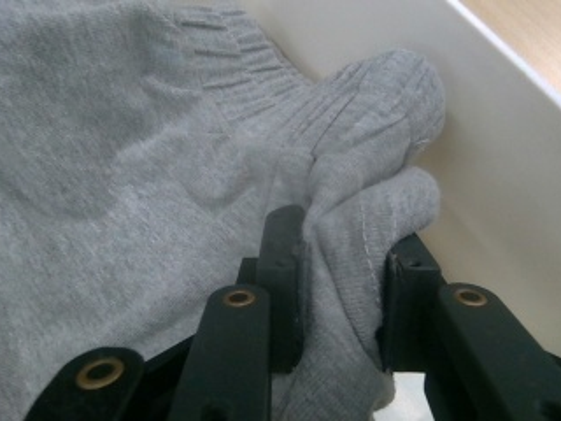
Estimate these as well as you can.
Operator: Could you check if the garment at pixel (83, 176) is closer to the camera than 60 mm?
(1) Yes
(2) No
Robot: (2)
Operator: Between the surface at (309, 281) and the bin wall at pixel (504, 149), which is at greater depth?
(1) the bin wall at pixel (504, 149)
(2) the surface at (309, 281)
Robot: (1)
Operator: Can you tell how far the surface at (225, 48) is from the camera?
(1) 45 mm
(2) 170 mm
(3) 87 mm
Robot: (2)
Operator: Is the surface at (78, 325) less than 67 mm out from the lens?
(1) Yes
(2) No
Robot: (2)
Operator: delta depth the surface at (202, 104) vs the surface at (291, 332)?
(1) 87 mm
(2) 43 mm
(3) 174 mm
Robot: (1)
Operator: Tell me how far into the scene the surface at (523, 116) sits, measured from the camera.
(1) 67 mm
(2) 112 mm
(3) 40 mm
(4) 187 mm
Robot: (2)
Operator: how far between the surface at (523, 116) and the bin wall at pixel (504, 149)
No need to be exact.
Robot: 13 mm.
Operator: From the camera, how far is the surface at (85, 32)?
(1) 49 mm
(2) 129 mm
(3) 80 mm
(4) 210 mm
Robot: (2)
